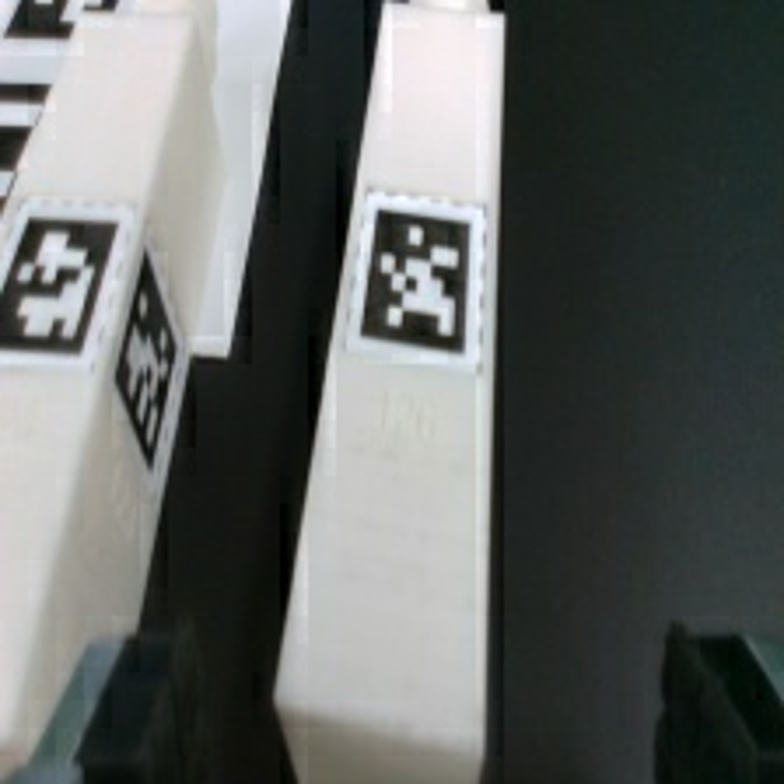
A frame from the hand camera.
- how wide the black-and-white square tag at (418, 285) is?
- 2.4 cm.
- Please report the distance between the lens and the black-and-white square tag at (418, 285).
- 10.6 cm.
